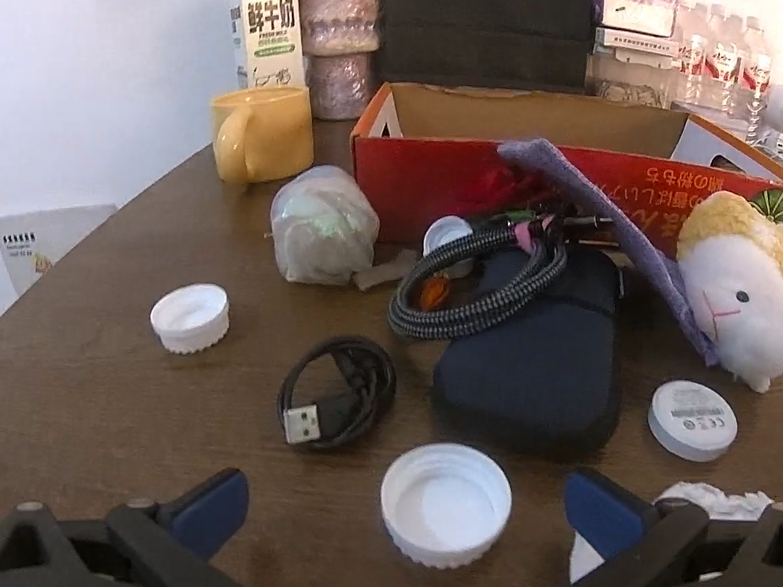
1. width of the large white lid at (446, 515) more than 9.3 cm?
[a] No [b] Yes
a
2. relative to the vase at (338, 50), is the round white disc at (692, 419) left or right in the picture?
[a] left [b] right
b
3. Can you tell me if the round white disc at (692, 419) is right or left of the milk carton at (267, 23) in this shot?
[a] left [b] right
b
4. Moving the small white lid at (189, 318) toward the wrapped ball at (321, 224): is that a move to the left or to the right in this view?
[a] right [b] left
a
